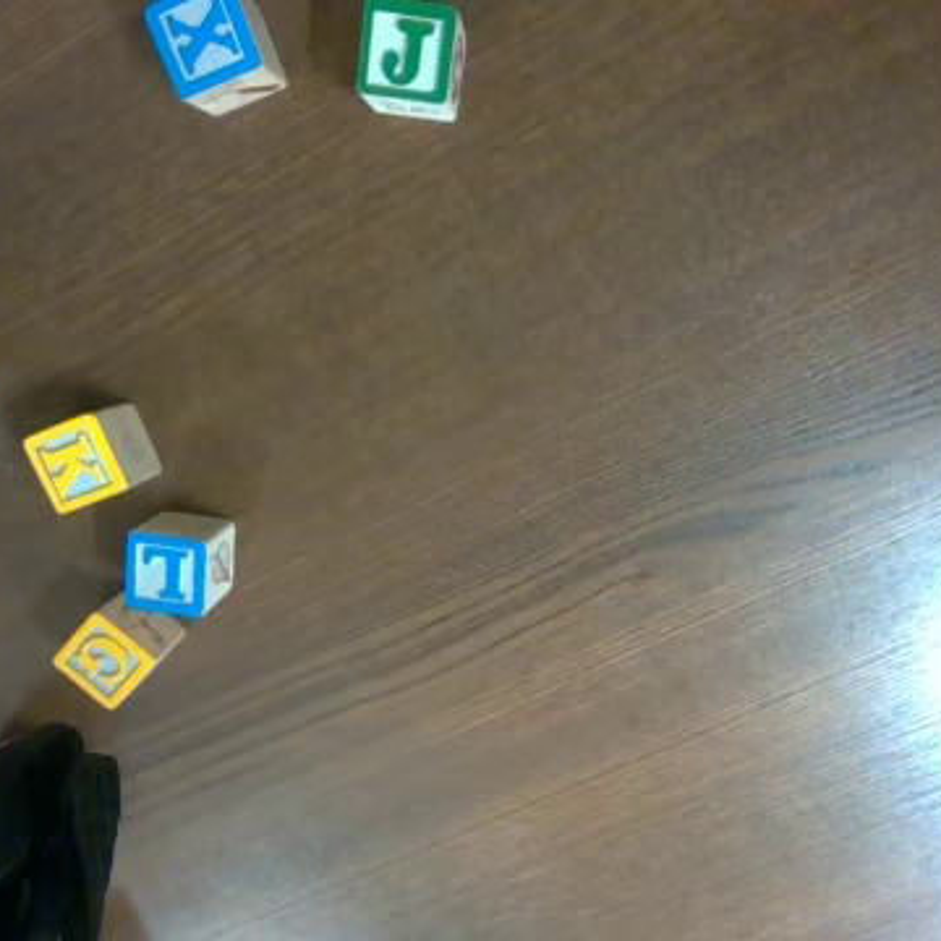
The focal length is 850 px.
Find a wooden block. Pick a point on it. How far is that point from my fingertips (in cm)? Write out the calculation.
Where the fingertips would meet: pixel (505, 779), depth ≈ 9.5 cm
Wooden block: pixel (92, 458), depth ≈ 30.6 cm
Forward = object depth - fingertip depth = 30.6 - 9.5 = 21.1 cm
Right of the fingertips ≈ -15.0 cm
Down from the fingertips ≈ -3.8 cm
Distance = √(forward² + right² + down²) = √(21.1² + (-15.0)² + (-3.8)²) = 26.2 cm
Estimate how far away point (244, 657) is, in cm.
35.5
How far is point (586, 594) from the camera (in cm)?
34.3
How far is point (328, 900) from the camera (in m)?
0.379
